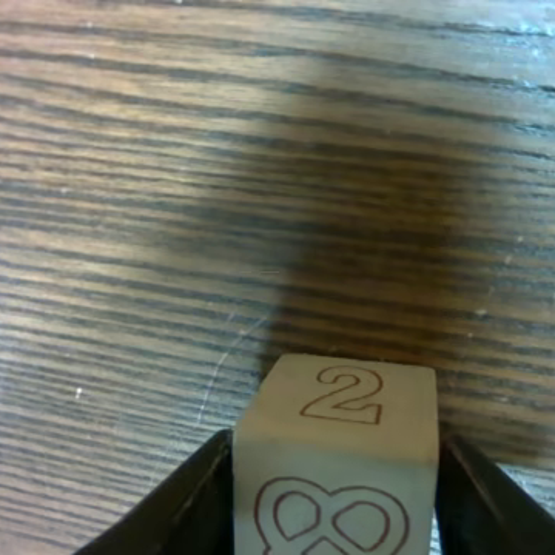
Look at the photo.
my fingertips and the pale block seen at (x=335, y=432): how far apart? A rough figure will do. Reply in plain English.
The pale block seen at (x=335, y=432) is located 1 in from the end effector's fingertips.
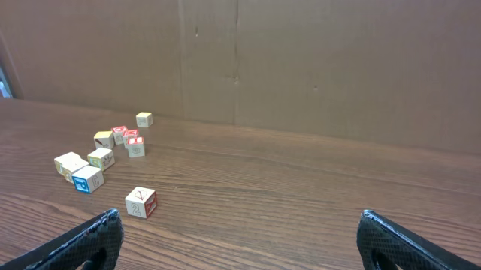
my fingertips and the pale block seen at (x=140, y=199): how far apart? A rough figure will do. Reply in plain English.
The pale block seen at (x=140, y=199) is located 11 in from the end effector's fingertips.
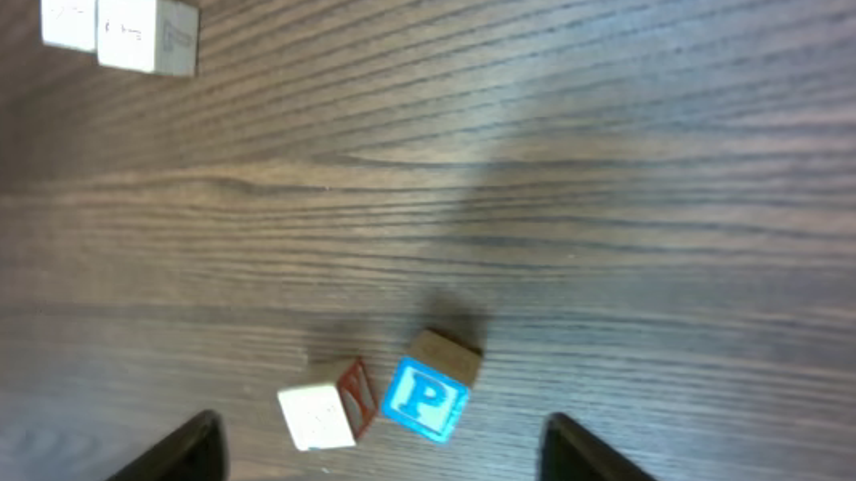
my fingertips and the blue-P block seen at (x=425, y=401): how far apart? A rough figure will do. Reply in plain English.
The blue-P block seen at (x=425, y=401) is located 4 in from the end effector's fingertips.
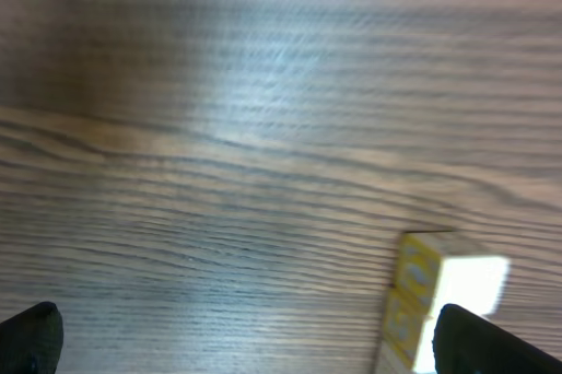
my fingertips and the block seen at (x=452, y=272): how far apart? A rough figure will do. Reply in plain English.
The block seen at (x=452, y=272) is located 4 in from the end effector's fingertips.
